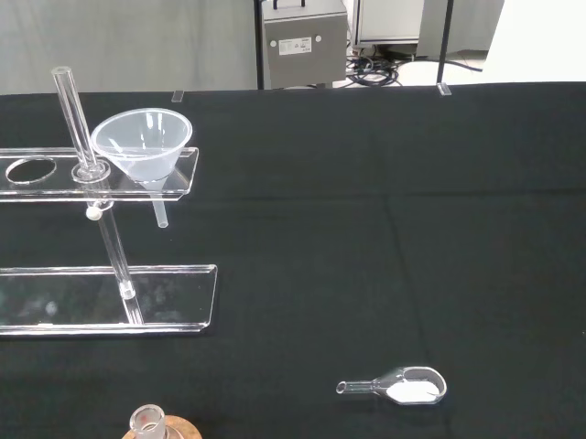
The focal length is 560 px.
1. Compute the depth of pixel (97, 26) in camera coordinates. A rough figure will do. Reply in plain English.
Depth: 1.7 m.
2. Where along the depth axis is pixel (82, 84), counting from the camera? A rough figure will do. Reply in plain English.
Its depth is about 1.9 m.
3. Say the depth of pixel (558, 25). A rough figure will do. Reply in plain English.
The camera is 1.5 m from pixel (558, 25).
